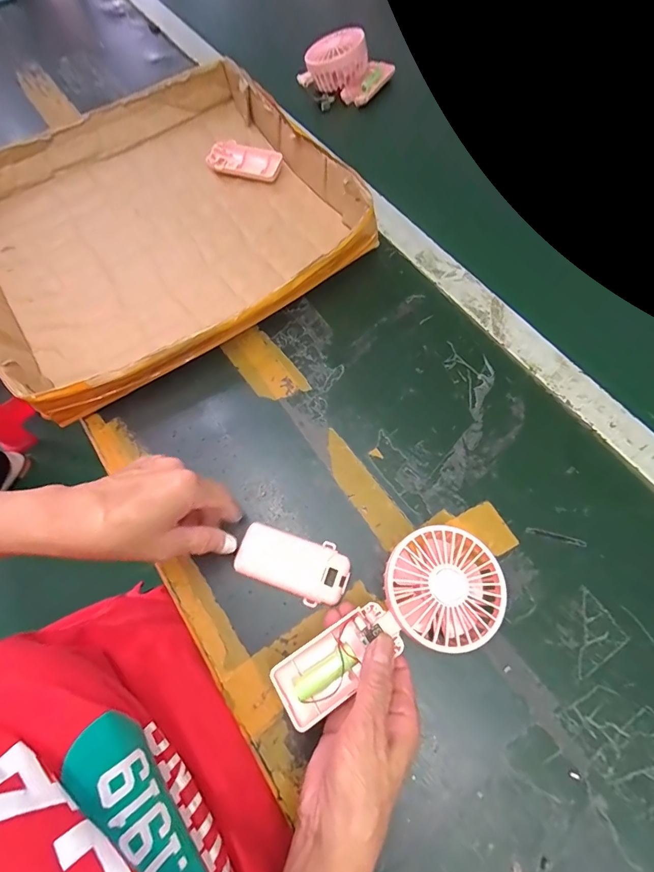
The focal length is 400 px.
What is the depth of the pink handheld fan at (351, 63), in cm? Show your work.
Opposite edges: (300, 85), (363, 30)
Physical span ≈ 12.1 cm
Span in pixels = √((363 − 300)² + (85 − 30)²) = 84 px
Distance = focal length × physical span / span in pixels = 400 × 12.1 / 84 = 57.6 cm
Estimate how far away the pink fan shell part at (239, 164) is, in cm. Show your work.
Opposite edges: (208, 153), (280, 169)
Physical span ≈ 9.7 cm
Span in pixels = √((280 − 208)² + (169 − 153)²) = 74 px
Distance = focal length × physical span / span in pixels = 400 × 9.7 / 74 = 52.4 cm
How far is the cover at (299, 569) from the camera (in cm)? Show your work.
Opposite edges: (242, 539), (347, 583)
Physical span ≈ 9.8 cm
Span in pixels = √((347 − 242)² + (583 − 539)²) = 114 px
Distance = focal length × physical span / span in pixels = 400 × 9.8 / 114 = 34.4 cm
